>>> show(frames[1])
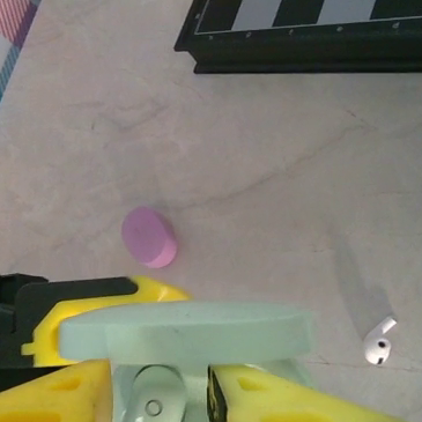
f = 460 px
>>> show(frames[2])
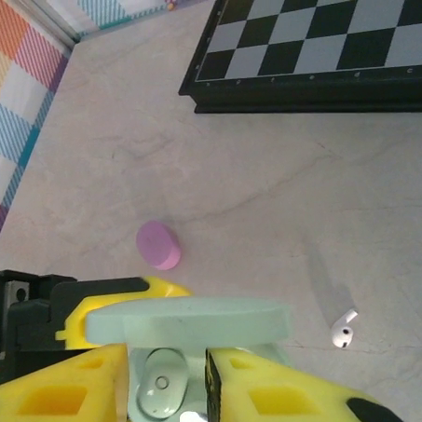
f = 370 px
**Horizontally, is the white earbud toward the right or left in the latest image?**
right

